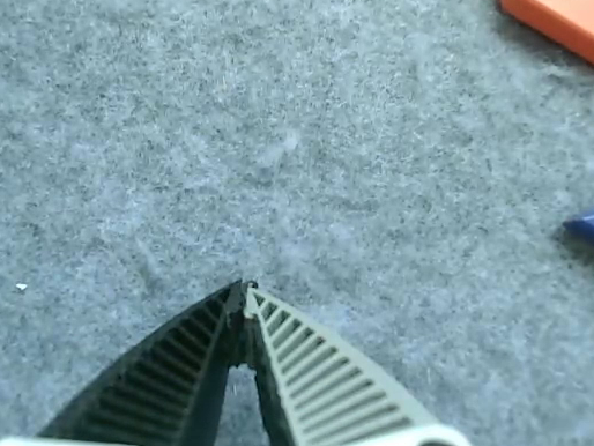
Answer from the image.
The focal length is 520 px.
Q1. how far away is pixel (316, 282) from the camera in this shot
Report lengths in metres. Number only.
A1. 0.163

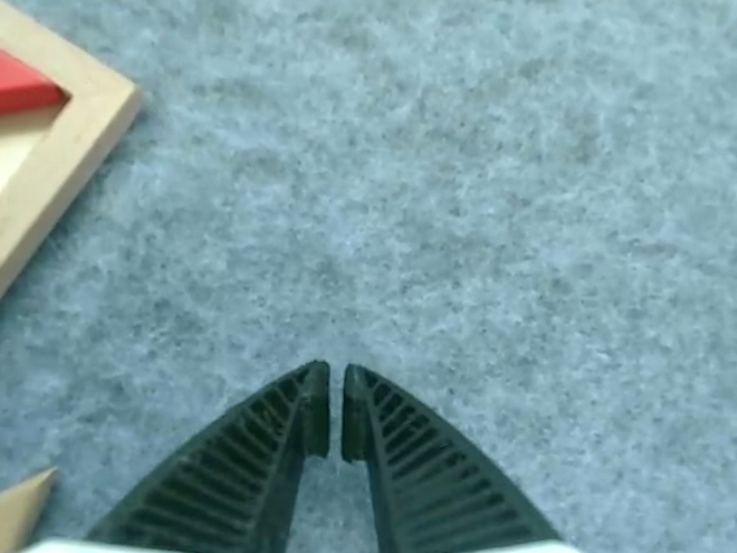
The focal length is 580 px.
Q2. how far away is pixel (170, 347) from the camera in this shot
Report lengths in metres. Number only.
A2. 0.128

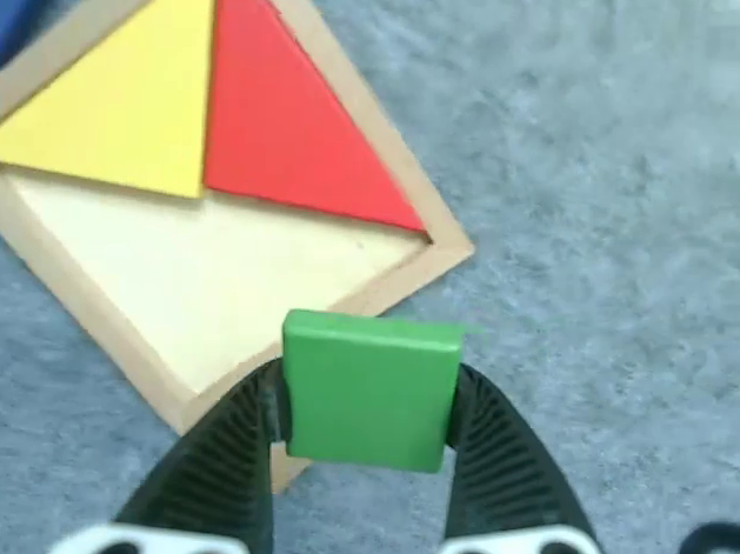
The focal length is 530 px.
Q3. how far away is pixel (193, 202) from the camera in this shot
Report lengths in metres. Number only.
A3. 0.171

